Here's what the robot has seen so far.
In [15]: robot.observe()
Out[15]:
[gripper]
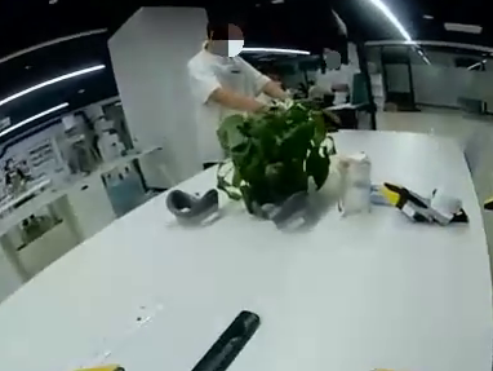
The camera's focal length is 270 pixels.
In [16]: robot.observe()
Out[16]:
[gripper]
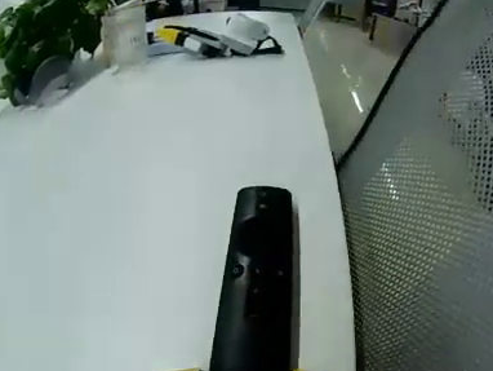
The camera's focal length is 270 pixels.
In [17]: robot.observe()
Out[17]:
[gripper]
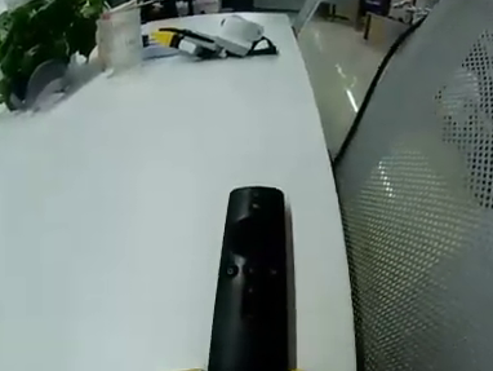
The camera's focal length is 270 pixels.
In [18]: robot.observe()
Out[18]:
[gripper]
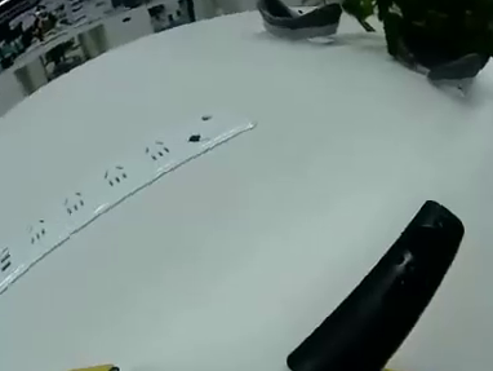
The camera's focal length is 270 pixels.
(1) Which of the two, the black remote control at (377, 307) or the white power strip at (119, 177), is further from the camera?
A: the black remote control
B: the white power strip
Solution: B
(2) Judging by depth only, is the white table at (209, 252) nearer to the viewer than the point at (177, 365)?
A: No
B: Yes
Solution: A
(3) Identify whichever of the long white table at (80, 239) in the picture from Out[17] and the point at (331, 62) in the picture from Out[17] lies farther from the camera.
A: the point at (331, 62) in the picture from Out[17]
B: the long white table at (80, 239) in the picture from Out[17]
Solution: A
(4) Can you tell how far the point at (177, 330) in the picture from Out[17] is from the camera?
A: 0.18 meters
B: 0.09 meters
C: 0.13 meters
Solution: C
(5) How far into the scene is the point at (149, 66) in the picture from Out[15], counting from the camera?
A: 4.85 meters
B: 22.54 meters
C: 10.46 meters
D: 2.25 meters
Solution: D
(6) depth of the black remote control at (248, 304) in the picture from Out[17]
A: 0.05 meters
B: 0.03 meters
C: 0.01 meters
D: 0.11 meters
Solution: D
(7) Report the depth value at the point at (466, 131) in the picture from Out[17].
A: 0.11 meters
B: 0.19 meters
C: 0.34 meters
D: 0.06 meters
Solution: A
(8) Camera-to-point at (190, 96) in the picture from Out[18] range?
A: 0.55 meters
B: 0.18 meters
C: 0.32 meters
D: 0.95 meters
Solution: C
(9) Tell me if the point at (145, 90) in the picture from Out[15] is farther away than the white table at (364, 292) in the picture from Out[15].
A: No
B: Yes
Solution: B
